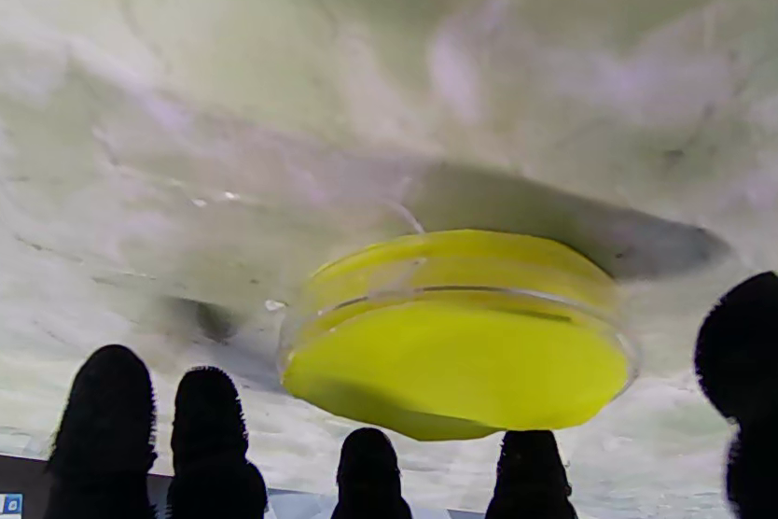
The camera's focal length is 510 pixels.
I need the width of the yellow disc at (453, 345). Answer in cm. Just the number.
6.6
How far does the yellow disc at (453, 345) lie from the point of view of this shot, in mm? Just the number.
100
